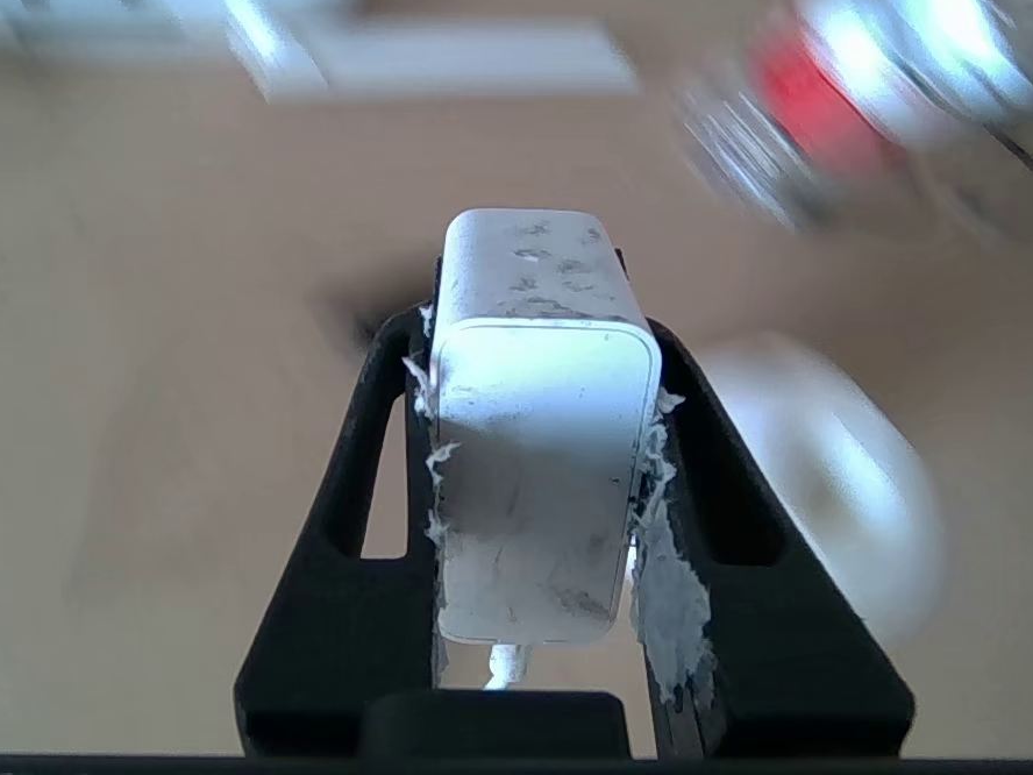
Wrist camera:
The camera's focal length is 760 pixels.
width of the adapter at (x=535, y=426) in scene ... 31 mm
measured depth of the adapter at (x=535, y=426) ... 102 mm
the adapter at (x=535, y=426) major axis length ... 71 mm
